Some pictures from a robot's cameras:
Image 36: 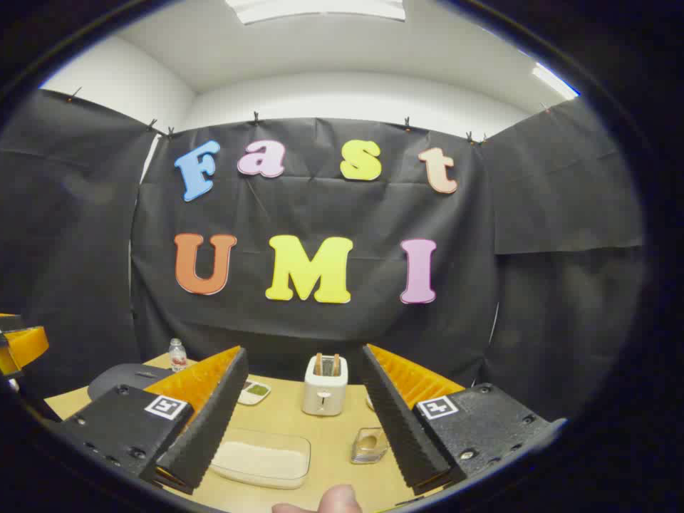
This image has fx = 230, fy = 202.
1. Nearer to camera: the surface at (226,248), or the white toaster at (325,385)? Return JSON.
{"value": "white toaster at (325,385)"}
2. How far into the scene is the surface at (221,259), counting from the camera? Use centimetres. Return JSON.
{"value_cm": 91.4}
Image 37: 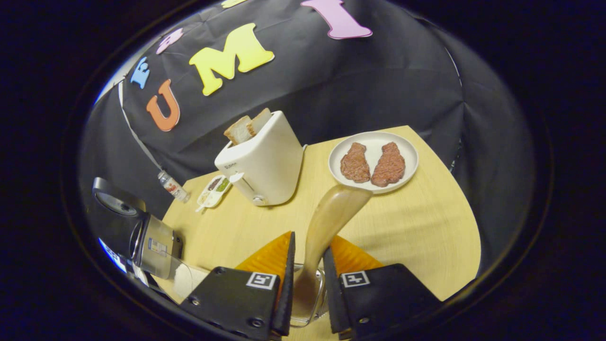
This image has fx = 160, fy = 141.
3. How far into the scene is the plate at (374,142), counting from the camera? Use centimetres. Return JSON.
{"value_cm": 36.0}
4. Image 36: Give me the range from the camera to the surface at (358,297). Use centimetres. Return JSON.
{"value_cm": 95.9}
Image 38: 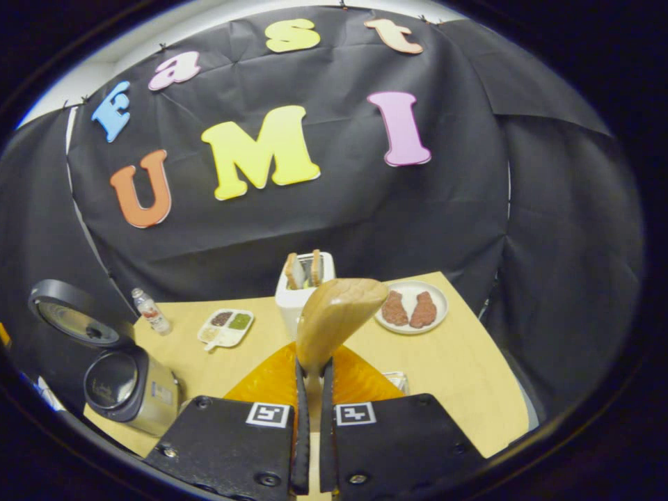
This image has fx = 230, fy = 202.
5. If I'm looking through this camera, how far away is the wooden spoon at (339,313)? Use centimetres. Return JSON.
{"value_cm": 8.6}
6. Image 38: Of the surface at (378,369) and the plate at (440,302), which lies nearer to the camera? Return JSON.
{"value": "surface at (378,369)"}
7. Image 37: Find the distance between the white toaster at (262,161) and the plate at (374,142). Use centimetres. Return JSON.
{"value_cm": 28.2}
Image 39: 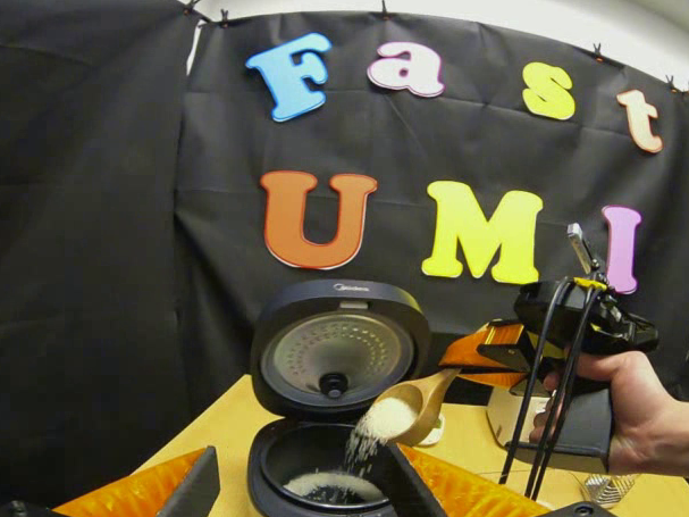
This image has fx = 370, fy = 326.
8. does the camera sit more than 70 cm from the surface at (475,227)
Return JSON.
{"value": true}
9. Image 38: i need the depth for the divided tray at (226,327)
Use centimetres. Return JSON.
{"value_cm": 55.4}
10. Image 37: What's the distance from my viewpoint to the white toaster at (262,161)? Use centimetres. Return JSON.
{"value_cm": 26.7}
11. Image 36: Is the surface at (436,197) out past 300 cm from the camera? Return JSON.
{"value": false}
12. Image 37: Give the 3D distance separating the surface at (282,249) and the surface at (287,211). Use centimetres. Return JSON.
{"value_cm": 20.4}
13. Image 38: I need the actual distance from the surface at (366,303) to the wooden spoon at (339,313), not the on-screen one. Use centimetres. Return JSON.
{"value_cm": 1.1}
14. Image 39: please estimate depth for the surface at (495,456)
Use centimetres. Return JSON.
{"value_cm": 57.9}
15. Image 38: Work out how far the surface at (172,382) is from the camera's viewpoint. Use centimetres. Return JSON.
{"value_cm": 30.8}
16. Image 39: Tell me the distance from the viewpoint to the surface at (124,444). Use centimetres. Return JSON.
{"value_cm": 74.7}
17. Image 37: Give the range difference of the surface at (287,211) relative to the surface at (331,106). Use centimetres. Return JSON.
{"value_cm": -18.5}
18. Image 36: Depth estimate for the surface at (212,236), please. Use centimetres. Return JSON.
{"value_cm": 92.1}
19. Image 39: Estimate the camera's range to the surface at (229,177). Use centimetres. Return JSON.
{"value_cm": 96.6}
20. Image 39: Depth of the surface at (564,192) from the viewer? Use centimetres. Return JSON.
{"value_cm": 92.5}
